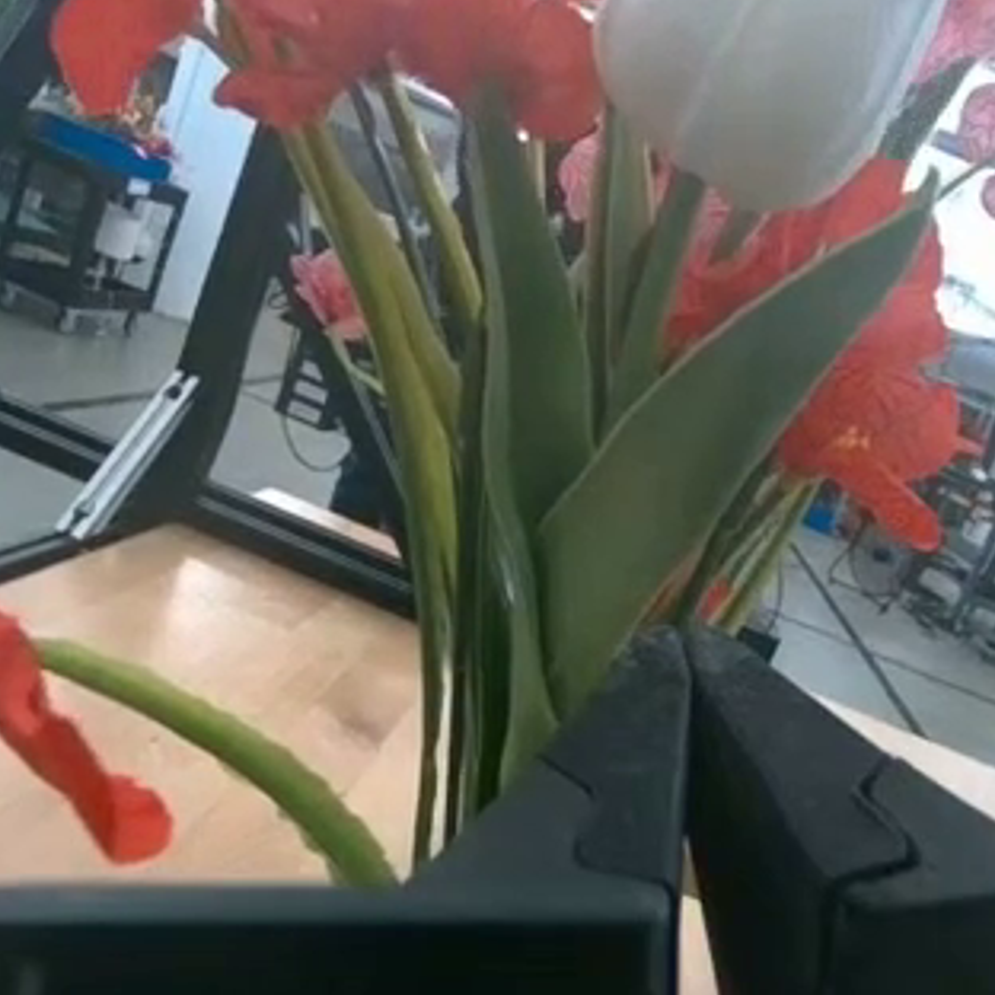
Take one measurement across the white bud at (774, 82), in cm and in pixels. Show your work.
Physical span ≈ 3.1 cm
Edges: (604, 82), (907, 82)
Apparent span = 907 - 604 = 303 px
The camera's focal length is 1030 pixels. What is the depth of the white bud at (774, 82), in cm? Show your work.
Distance from the camera = focal length * physical span / apparent span = 1030 * 3.1 / 303 = 10.5 cm
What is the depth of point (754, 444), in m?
0.116
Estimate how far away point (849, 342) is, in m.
0.112
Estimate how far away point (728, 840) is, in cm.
8.3
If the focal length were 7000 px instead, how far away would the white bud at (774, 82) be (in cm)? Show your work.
Distance from the camera = focal length * physical span / apparent span = 7000 * 3.1 / 303 = 71.6 cm
